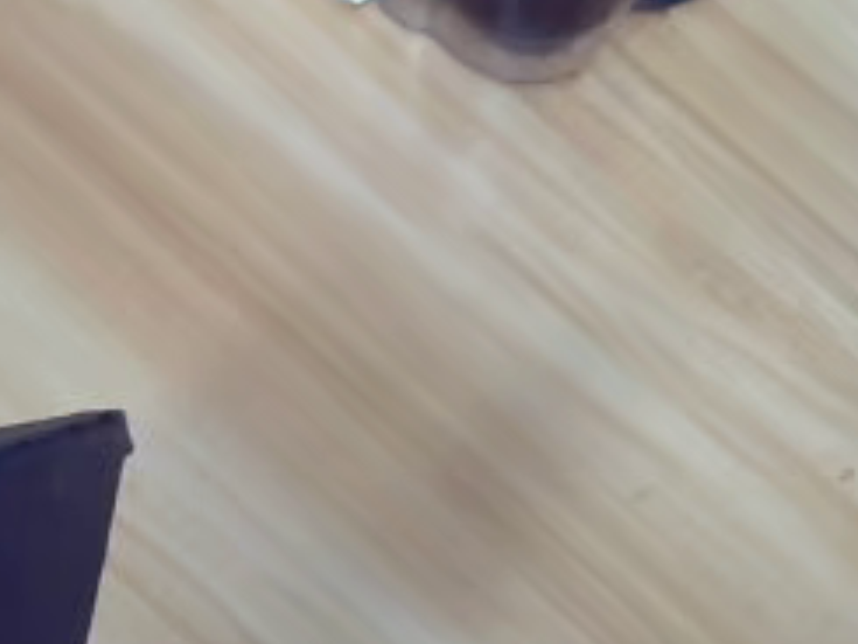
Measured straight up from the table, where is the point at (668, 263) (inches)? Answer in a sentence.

It's 0.0 inches up.

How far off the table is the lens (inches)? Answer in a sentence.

The camera is at 12.3 inches.

